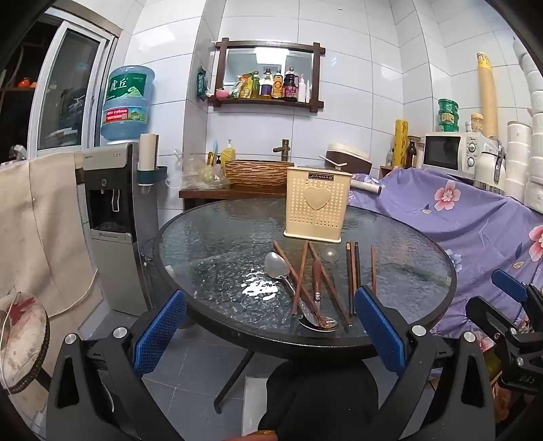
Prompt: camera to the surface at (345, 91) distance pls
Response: I'd say 1.20 meters.

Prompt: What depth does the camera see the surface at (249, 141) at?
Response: 1.33 meters, roughly.

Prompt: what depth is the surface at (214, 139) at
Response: Close to 1.32 meters.

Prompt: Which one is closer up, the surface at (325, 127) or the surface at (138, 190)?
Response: I'd say the surface at (138, 190).

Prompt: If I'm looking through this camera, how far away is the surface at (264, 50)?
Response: I'd say 1.09 meters.

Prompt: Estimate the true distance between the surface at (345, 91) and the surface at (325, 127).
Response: It comes to 0.34 meters.

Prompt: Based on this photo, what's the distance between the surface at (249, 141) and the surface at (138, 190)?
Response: Roughly 0.81 meters.

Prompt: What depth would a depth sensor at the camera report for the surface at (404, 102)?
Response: Somewhere near 1.19 meters.

